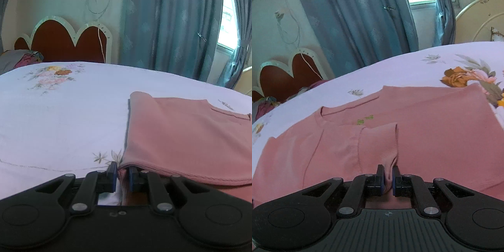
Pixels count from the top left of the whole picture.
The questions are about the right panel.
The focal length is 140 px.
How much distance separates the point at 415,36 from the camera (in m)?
0.983

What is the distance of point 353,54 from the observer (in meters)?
1.162

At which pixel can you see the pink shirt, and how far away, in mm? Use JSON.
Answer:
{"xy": [427, 126], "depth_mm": 193}

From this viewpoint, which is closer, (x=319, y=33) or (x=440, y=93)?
(x=440, y=93)

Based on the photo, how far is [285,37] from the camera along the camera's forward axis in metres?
1.069

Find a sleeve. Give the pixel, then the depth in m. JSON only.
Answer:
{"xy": [377, 141], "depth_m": 0.190}

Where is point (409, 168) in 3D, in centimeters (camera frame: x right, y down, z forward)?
(3.6, 4.8, 15.7)

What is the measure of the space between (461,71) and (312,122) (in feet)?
1.231

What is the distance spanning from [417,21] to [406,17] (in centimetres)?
17.2

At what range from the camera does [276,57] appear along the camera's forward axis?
1.207m

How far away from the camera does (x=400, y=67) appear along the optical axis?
0.372 meters

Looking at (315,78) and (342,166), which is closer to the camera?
(342,166)

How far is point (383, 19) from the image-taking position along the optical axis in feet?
3.104

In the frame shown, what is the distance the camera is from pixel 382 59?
119.2 cm

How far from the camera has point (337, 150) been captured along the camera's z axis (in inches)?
8.50

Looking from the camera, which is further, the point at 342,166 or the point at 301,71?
the point at 301,71

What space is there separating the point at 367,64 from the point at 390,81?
100.2 centimetres

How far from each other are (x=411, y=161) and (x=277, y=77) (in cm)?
178.9

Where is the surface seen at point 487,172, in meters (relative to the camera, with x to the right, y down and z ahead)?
(0.112, 0.047, 0.112)
